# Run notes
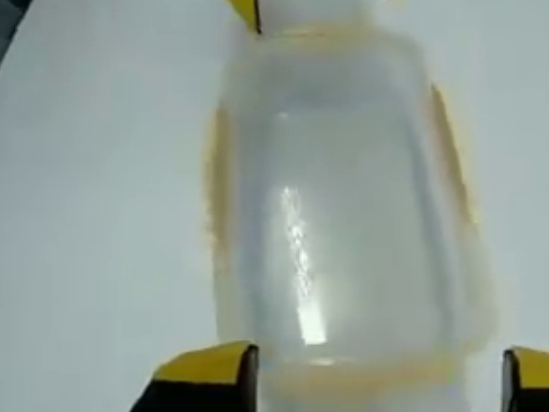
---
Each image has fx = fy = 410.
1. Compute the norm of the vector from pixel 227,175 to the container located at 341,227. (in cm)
around 8.0cm
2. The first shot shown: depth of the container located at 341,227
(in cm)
around 23.9cm
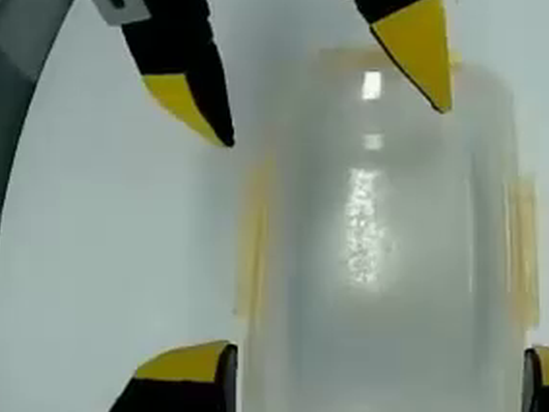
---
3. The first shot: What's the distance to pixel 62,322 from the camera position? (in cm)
around 23.7cm
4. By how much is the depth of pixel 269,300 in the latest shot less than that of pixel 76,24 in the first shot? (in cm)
12.1cm
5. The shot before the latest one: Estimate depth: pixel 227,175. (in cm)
around 26.3cm
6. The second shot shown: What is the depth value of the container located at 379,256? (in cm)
around 22.1cm
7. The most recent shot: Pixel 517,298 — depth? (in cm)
around 19.3cm
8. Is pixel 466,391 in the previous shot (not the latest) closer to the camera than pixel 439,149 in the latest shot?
yes
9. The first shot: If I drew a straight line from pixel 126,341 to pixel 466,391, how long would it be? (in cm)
around 19.7cm
